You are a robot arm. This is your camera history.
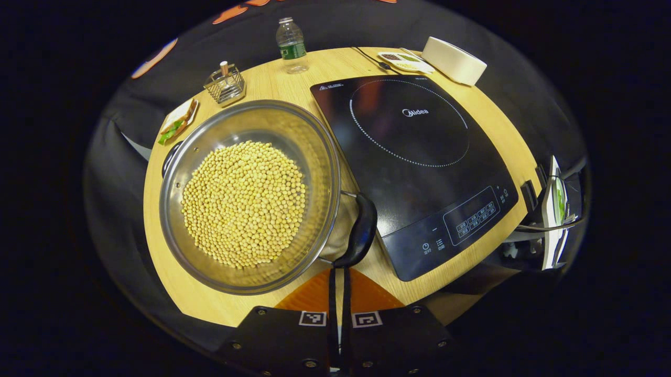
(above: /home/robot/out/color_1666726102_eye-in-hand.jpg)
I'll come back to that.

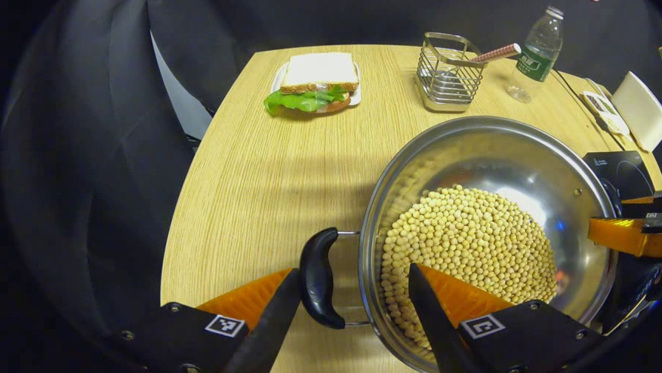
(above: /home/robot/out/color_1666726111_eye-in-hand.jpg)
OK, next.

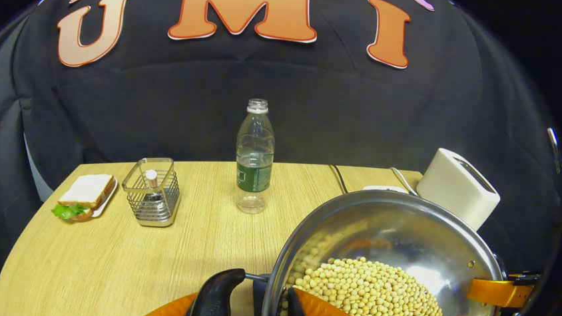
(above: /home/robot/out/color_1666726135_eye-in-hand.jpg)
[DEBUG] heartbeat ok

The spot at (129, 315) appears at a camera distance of 119 millimeters.
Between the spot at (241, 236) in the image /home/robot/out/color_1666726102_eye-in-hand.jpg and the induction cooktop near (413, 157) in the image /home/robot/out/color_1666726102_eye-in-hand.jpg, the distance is 248 millimeters.
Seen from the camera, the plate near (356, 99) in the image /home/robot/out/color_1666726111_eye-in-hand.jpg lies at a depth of 327 millimeters.
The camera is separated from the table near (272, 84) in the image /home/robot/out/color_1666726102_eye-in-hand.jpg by 320 millimeters.
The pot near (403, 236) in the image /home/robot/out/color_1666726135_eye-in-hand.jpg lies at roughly 204 millimeters from the camera.
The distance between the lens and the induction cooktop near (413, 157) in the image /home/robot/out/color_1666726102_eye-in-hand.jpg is 182 millimeters.
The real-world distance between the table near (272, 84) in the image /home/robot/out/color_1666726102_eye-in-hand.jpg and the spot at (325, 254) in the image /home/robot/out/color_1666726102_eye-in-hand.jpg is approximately 438 millimeters.
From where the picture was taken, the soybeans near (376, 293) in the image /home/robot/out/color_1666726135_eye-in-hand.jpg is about 153 millimeters away.
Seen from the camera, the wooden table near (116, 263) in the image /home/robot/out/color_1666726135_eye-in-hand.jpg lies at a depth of 174 millimeters.
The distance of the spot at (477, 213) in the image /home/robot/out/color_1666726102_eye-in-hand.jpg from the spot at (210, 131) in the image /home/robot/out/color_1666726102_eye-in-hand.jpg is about 399 millimeters.
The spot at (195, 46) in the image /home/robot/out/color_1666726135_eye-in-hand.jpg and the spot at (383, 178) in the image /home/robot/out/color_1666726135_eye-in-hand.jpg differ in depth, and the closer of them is the spot at (195, 46) in the image /home/robot/out/color_1666726135_eye-in-hand.jpg.
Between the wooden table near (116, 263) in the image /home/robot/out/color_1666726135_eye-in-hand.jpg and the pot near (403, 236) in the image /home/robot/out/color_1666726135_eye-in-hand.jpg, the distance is 354 millimeters.
